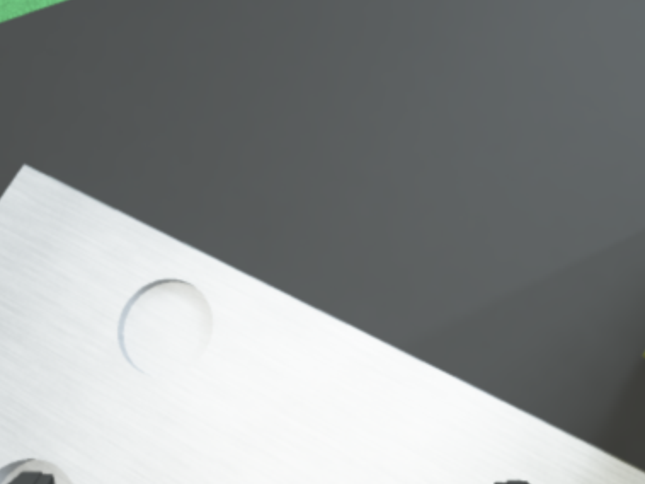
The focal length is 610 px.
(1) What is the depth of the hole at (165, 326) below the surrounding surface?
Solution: 5 mm
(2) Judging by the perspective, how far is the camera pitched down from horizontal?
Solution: 73 degrees
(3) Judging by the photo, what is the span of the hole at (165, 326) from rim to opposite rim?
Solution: 26 mm
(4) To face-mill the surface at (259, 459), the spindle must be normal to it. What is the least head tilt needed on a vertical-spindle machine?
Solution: 0 degrees
